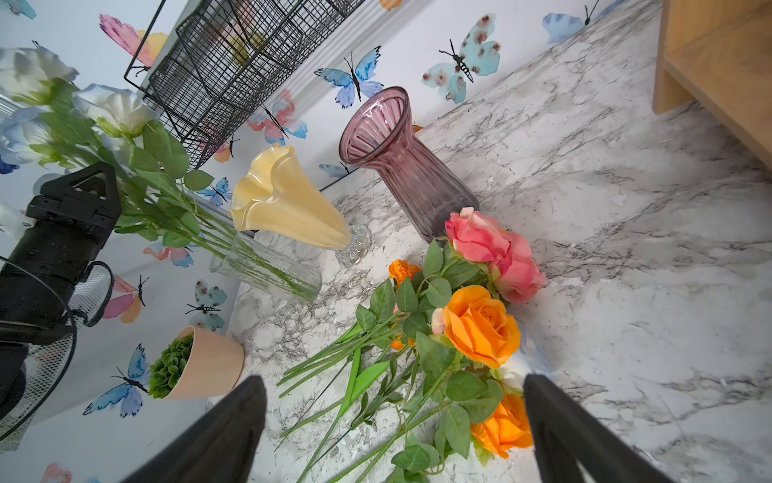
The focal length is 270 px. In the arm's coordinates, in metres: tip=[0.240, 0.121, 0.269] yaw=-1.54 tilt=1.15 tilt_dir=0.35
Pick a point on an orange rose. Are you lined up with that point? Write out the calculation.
Orange rose: pixel (483, 333)
Going straight down, the gripper lands at: (539, 419)
Offset right in the image ≈ -0.012 m
Offset up in the image ≈ 0.060 m
Image right, in the arm's axes = (cos(yaw), sin(yaw)) = (cos(-1.54), sin(-1.54)) = (0.031, -1.000)
Image up, in the arm's axes = (-sin(yaw), cos(yaw)) = (1.000, 0.031)
Move = offset right * image right + offset up * image up = -0.012 * (0.031, -1.000) + 0.060 * (1.000, 0.031) = (0.060, 0.014) m
New position = tip + move = (0.240, 0.121) + (0.060, 0.014) = (0.300, 0.135) m
Length of the move = sqrt(0.060^2 + 0.014^2) = 0.062 m
Lined up (within 0.02 m)? 0.062 >= 0.02, so no
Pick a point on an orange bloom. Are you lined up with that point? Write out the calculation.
Orange bloom: pixel (398, 265)
Going straight down, the gripper lands at: (539, 419)
Offset right in the image ≈ -0.136 m
Offset up in the image ≈ 0.186 m
Image right, in the arm's axes = (cos(yaw), sin(yaw)) = (cos(-1.54), sin(-1.54)) = (0.031, -1.000)
Image up, in the arm's axes = (-sin(yaw), cos(yaw)) = (1.000, 0.031)
Move = offset right * image right + offset up * image up = -0.136 * (0.031, -1.000) + 0.186 * (1.000, 0.031) = (0.182, 0.142) m
New position = tip + move = (0.240, 0.121) + (0.182, 0.142) = (0.422, 0.263) m
Length of the move = sqrt(0.182^2 + 0.142^2) = 0.231 m
Lined up (within 0.02 m)? 0.231 >= 0.02, so no
